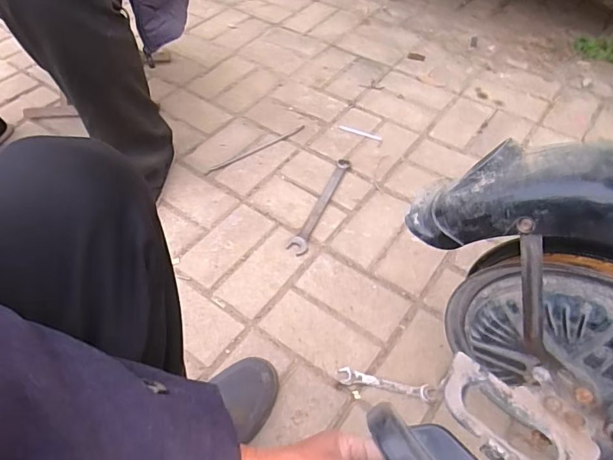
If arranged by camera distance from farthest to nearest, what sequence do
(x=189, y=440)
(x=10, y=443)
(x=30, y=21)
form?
(x=30, y=21) > (x=189, y=440) > (x=10, y=443)

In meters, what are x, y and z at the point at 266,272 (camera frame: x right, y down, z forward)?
(-0.074, 0.078, 0.834)

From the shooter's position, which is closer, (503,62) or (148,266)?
(148,266)

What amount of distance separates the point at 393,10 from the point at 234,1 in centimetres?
54.9

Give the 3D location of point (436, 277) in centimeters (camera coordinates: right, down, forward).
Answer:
(23.7, 8.6, 83.2)

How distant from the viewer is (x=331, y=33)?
141.0 centimetres

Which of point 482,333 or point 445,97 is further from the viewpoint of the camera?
point 445,97

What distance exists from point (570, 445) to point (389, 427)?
172 mm

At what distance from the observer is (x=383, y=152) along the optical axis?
3.400 feet

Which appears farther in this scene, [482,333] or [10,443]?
[482,333]

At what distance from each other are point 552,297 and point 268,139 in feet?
2.540

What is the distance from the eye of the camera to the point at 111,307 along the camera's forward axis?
327 mm

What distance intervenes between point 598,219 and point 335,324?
1.611 ft

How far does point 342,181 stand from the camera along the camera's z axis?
965 mm

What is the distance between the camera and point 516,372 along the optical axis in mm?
486

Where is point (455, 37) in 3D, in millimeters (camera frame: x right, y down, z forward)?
(451, -583, 1379)

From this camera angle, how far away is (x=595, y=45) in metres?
1.307

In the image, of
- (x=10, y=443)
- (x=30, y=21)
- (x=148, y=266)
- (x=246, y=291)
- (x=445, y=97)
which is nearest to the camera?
(x=10, y=443)

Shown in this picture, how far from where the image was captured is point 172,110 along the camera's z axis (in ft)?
3.860

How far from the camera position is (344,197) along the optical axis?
0.946 meters

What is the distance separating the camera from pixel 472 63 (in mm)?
1278

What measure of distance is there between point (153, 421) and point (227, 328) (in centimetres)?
48.5

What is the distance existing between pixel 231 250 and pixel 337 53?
75.7cm
